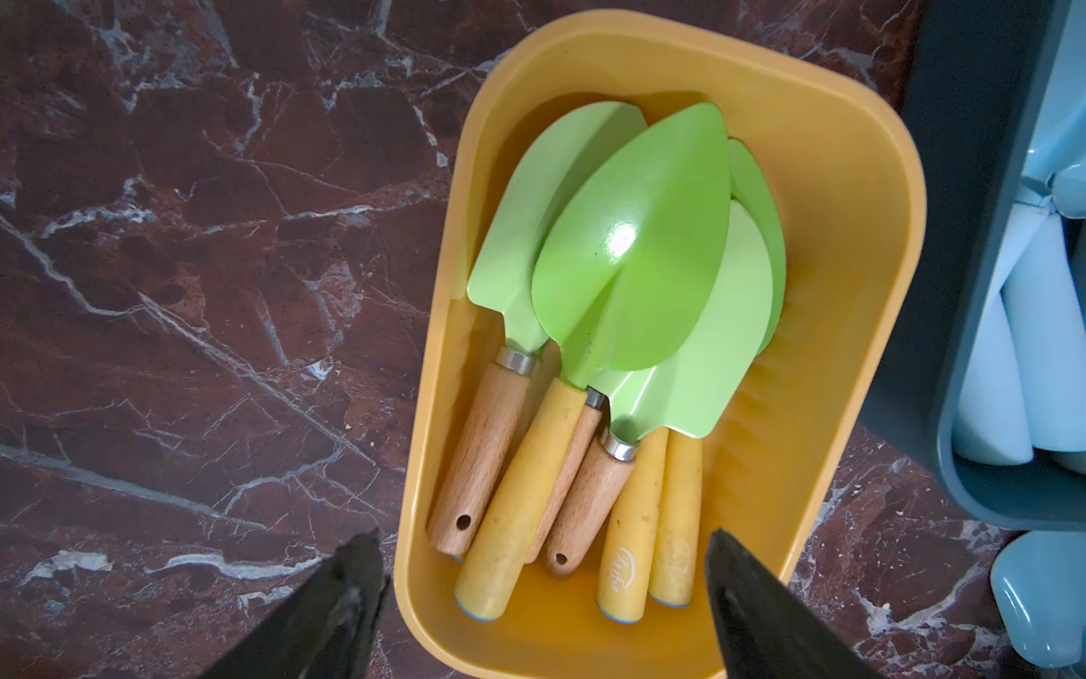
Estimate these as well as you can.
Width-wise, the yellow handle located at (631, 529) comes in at 0.9 inches.
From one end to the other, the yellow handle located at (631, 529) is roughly 3.4 inches.
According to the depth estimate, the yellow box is 5.4 inches from the camera.
